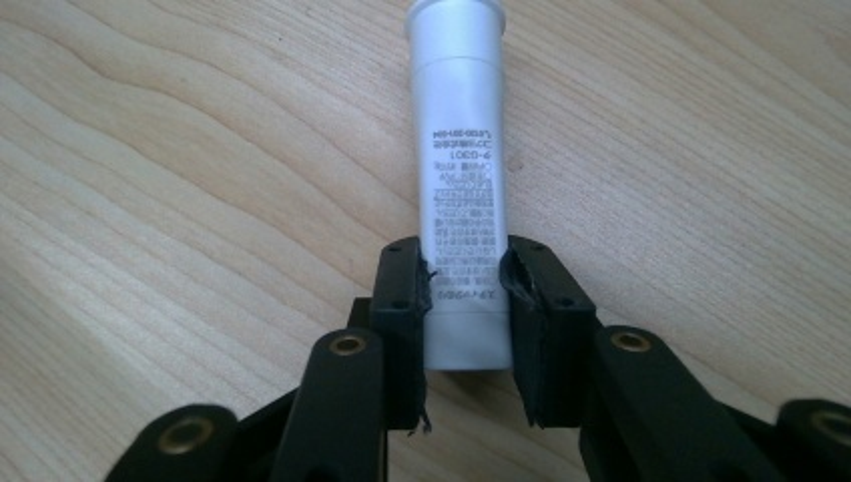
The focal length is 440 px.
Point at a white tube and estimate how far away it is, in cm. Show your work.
Pixel: (460, 171)
Opposite edges: (421, 186), (503, 183)
Size in the image = √((503 - 421)² + (186 - 183)²) = 82 px
Physical size ≈ 1.5 cm
Depth = focal length × physical size / size in the image = 440 × 1.5 / 82 = 8.0 cm
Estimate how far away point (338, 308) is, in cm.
11.3
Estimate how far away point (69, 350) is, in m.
0.111
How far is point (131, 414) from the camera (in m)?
0.107
